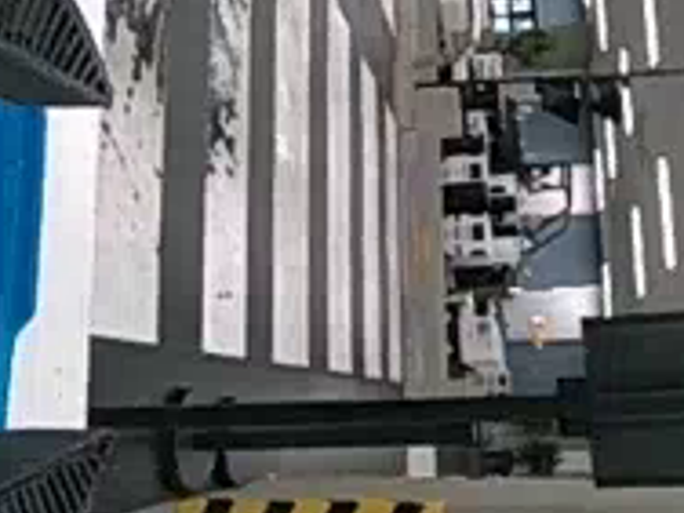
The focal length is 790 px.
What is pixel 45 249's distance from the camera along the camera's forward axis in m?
0.52

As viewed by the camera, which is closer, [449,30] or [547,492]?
[547,492]

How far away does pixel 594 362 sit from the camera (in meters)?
1.54

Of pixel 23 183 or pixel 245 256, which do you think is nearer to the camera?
pixel 23 183

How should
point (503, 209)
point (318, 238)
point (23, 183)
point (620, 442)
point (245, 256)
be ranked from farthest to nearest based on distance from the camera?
point (503, 209), point (318, 238), point (245, 256), point (620, 442), point (23, 183)

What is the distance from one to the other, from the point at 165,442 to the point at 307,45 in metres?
2.45

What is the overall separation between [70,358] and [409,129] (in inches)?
272.41

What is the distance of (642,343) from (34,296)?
138.2 centimetres

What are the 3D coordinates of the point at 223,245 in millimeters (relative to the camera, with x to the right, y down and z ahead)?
(-422, -39, 2872)

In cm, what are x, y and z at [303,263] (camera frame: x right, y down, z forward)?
(-18.2, 3.6, 389.8)

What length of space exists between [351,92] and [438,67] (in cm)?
291.8

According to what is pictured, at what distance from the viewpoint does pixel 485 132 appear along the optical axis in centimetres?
936.4

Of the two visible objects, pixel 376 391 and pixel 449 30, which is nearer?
pixel 376 391

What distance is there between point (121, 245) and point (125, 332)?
0.774 ft

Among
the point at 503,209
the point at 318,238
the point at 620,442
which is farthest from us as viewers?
the point at 503,209

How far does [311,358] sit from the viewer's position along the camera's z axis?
3.92m

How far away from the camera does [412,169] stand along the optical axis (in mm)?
7598

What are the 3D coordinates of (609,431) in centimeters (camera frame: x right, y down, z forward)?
(51.9, 33.9, 150.3)

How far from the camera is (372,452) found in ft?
17.32

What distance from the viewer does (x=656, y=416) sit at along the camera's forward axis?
1.45 meters

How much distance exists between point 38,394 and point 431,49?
765.3 cm

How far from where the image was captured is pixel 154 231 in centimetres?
234.5

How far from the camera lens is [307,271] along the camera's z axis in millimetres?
3941
